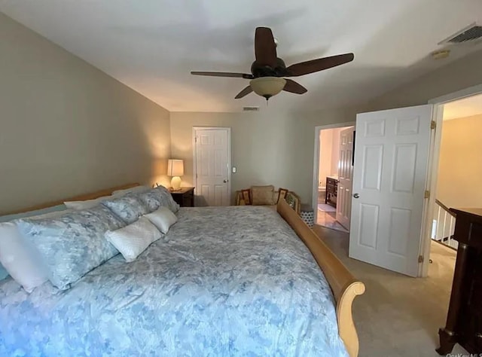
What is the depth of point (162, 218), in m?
2.287
